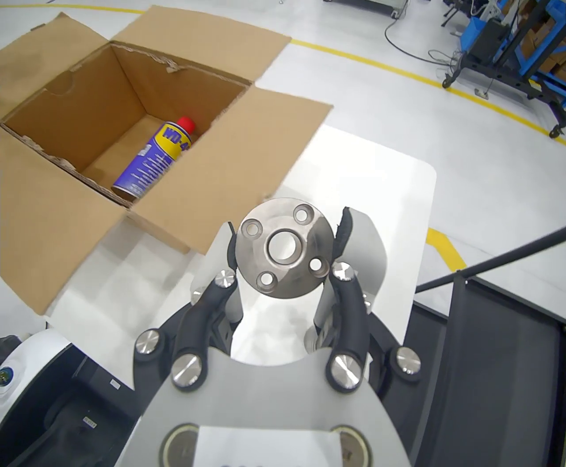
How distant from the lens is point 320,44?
6.355ft

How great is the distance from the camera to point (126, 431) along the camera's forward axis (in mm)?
505

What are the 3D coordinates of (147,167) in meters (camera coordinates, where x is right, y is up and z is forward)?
(-0.215, 0.098, 0.347)

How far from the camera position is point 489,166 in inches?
52.43

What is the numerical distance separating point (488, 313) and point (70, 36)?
1144mm

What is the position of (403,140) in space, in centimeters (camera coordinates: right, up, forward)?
(89.7, 59.5, 141.2)

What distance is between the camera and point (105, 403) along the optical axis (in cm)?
53.7

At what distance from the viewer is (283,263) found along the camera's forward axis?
0.110 m

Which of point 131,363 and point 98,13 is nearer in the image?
point 131,363

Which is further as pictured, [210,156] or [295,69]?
[295,69]

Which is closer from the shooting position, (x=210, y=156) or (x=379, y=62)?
(x=210, y=156)

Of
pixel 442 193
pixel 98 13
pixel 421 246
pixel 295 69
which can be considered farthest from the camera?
pixel 98 13

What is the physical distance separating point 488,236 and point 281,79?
1.807m

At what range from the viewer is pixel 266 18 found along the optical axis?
2143 mm

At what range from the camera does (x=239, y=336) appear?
0.309 m

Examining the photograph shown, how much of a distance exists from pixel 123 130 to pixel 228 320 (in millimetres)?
544

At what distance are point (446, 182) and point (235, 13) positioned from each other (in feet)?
8.959

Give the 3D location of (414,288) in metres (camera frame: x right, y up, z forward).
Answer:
(0.237, -0.106, 0.344)

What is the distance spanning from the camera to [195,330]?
0.225 feet

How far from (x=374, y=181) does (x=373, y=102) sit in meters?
1.551

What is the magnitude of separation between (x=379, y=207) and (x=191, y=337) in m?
0.413

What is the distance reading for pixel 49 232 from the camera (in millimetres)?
192

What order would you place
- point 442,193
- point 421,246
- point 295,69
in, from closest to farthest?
point 421,246
point 442,193
point 295,69
